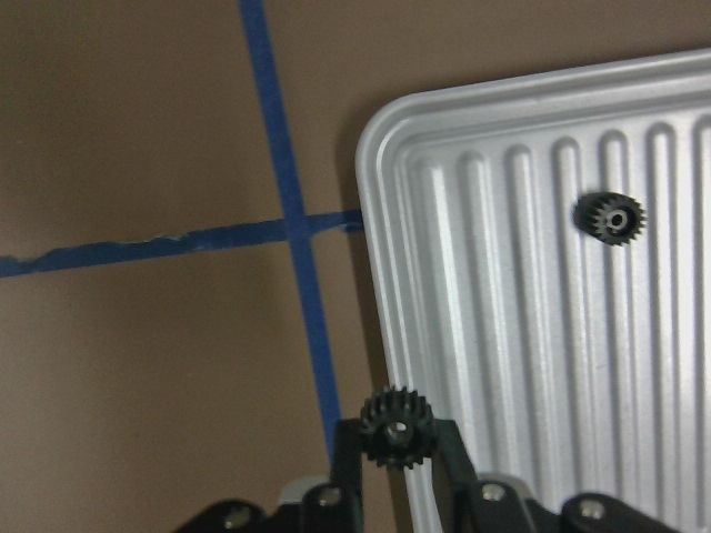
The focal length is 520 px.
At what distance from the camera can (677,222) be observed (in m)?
0.224

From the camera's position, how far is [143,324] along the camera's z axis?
0.793ft

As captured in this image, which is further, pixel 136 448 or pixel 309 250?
pixel 136 448

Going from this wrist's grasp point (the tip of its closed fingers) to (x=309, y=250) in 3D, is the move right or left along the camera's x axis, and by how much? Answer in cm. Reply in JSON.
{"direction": "left", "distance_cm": 3.3}

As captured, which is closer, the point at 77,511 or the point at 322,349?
the point at 322,349

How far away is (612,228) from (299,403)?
0.162 metres

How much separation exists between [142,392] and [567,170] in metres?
0.220

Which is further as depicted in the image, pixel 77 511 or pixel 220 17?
pixel 77 511

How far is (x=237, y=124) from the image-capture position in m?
0.220

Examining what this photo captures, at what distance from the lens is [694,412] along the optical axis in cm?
24.5

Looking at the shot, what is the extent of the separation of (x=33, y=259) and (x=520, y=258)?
220mm

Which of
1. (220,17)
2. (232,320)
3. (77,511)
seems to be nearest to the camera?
(220,17)

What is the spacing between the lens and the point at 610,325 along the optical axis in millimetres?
236

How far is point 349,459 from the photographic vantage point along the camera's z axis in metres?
0.133

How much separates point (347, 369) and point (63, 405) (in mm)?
140

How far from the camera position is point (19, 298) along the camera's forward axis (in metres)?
0.240

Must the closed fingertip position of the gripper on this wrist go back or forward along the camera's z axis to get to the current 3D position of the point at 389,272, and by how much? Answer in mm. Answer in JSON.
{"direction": "forward", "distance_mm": 67}

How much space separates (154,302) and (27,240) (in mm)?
63

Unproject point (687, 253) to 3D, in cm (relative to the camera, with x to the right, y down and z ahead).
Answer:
(14.5, -0.6, 22.7)

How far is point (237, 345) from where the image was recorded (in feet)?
0.798

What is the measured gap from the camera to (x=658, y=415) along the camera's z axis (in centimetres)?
24.5

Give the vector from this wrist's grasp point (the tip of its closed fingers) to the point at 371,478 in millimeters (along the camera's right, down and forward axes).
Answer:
(-5, 48, 99)

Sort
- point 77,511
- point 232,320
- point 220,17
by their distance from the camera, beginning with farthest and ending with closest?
point 77,511, point 232,320, point 220,17

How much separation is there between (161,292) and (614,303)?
0.677 feet

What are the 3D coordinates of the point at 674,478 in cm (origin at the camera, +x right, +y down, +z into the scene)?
(15.6, 10.4, 25.3)

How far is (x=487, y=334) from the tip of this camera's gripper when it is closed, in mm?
94

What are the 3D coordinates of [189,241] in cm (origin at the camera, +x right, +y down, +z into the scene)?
(-7.6, -1.1, 23.2)
